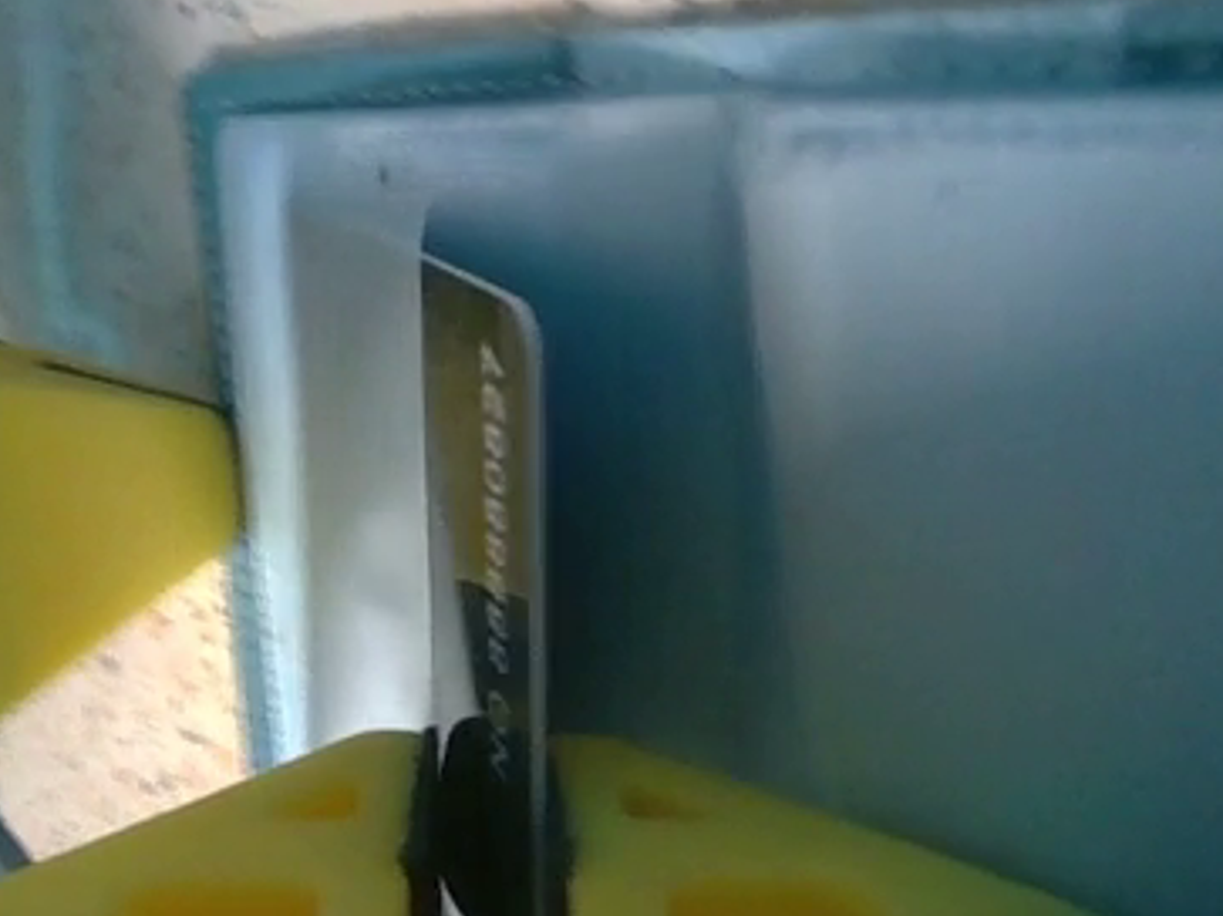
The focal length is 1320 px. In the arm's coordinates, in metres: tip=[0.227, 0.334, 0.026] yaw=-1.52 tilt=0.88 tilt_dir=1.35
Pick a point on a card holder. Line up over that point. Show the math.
Card holder: at (1066, 466)
Where the gripper would land: (486, 799)
Gap right in the image ≈ 0.032 m
Gap up in the image ≈ 0.030 m
Image right, in the arm's axes = (cos(yaw), sin(yaw)) = (cos(-1.52), sin(-1.52)) = (0.051, -0.999)
Image up, in the arm's axes = (-sin(yaw), cos(yaw)) = (0.999, 0.051)
Move = gap right * image right + gap up * image up = 0.032 * (0.051, -0.999) + 0.030 * (0.999, 0.051) = (0.032, -0.030) m
Target = tip + move = (0.227, 0.334) + (0.032, -0.030) = (0.259, 0.304) m
Distance to move = sqrt(0.032^2 + (-0.030)^2) = 0.044 m
Lined up before moving (within 0.02 m)? 0.044 >= 0.02, so no
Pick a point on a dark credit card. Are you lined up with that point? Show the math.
Dark credit card: at (490, 466)
Where the gripper would land: (486, 799)
Gap right in the image ≈ 0.002 m
Gap up in the image ≈ 0.026 m
Image right, in the arm's axes = (cos(yaw), sin(yaw)) = (cos(-1.52), sin(-1.52)) = (0.051, -0.999)
Image up, in the arm's axes = (-sin(yaw), cos(yaw)) = (0.999, 0.051)
Move = gap right * image right + gap up * image up = 0.002 * (0.051, -0.999) + 0.026 * (0.999, 0.051) = (0.026, -0.001) m
Target = tip + move = (0.227, 0.334) + (0.026, -0.001) = (0.253, 0.333) m
Distance to move = sqrt(0.026^2 + (-0.001)^2) = 0.026 m
Lined up (within 0.02 m)? 0.026 >= 0.02, so no
